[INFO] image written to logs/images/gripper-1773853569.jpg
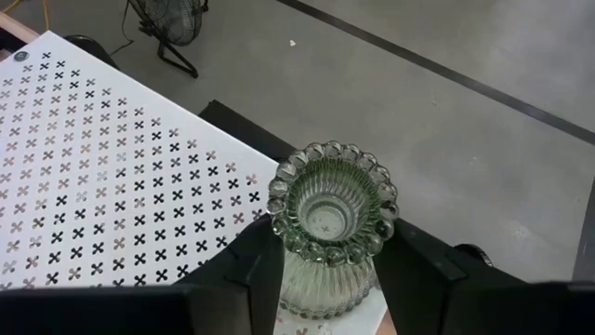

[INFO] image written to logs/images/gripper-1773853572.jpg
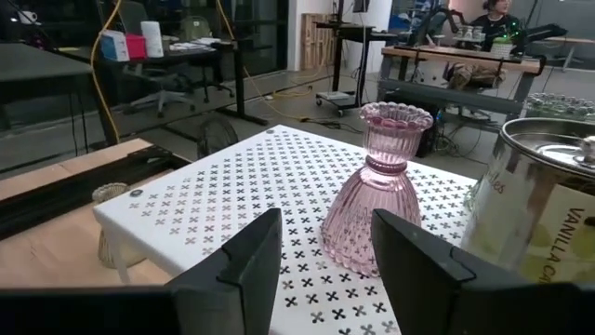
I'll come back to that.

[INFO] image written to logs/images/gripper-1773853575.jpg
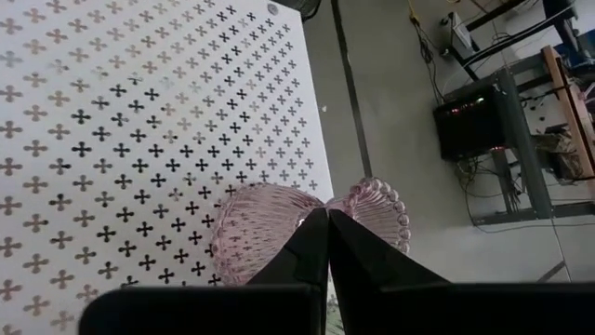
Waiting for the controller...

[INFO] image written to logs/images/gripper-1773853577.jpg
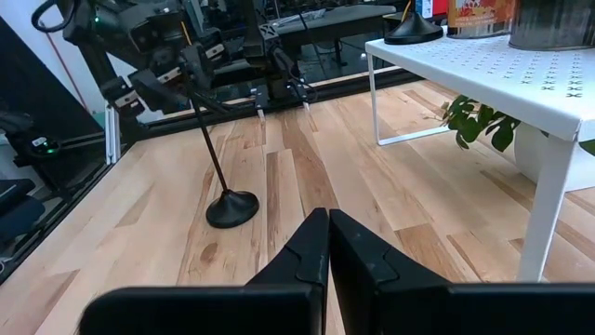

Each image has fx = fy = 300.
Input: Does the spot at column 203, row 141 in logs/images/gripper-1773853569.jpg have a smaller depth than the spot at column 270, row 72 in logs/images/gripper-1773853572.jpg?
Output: Yes.
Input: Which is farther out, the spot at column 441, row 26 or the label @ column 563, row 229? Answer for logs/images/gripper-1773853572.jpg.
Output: spot at column 441, row 26
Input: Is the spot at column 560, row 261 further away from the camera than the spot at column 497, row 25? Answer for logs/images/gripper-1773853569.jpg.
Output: No.
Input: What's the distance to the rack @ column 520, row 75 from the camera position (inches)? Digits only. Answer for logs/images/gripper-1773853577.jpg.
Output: 8.0
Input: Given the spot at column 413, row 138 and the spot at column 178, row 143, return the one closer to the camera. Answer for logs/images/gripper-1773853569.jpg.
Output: spot at column 178, row 143
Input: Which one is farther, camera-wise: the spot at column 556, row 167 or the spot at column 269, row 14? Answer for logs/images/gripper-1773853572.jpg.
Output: spot at column 269, row 14
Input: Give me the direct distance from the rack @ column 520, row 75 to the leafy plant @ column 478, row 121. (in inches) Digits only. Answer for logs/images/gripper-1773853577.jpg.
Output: 5.8
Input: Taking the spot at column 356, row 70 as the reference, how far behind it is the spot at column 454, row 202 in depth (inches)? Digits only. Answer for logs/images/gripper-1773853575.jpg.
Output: 16.0
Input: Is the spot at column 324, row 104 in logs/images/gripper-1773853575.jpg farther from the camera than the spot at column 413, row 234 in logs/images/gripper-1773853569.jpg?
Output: Yes.
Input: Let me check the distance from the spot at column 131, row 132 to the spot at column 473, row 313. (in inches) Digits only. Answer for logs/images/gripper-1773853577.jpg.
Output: 30.8
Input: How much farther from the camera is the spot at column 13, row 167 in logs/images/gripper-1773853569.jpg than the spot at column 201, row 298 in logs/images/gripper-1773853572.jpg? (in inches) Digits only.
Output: 5.7
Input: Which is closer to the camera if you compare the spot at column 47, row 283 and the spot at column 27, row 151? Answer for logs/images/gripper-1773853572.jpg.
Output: spot at column 47, row 283
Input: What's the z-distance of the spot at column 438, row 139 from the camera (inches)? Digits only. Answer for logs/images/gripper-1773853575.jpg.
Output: 101.1
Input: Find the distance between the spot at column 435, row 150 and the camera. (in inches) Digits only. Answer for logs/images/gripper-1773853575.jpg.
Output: 98.1
